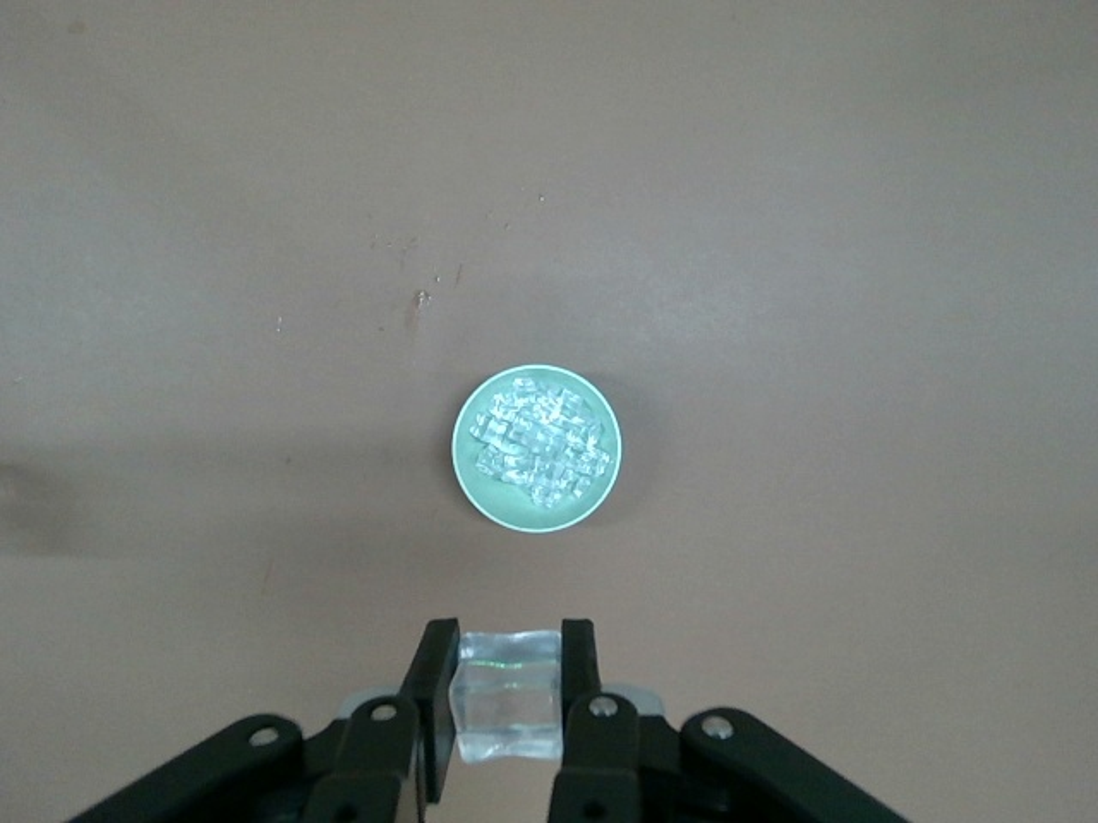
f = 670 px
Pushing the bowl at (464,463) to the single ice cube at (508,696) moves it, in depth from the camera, closer
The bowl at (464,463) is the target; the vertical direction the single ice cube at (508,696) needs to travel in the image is up.
